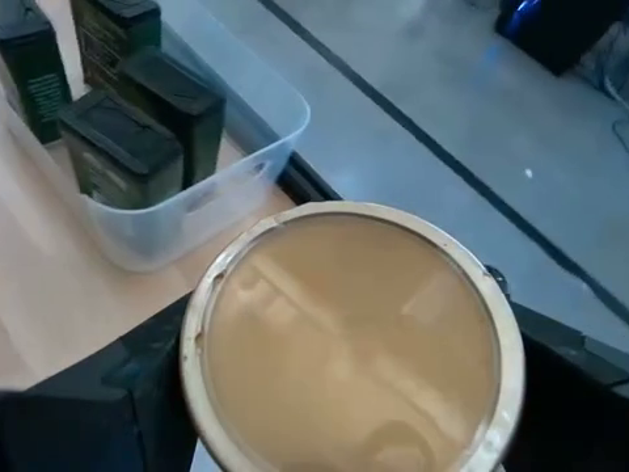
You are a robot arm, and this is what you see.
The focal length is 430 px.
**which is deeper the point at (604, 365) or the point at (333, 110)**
point at (333, 110)

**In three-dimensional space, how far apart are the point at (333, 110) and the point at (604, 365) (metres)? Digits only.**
1.76

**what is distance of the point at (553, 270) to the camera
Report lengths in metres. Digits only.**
1.63

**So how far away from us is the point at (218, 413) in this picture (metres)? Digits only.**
0.07

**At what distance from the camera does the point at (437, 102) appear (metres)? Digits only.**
1.99

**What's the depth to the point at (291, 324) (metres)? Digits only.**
0.08

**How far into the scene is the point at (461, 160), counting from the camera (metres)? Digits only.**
1.82

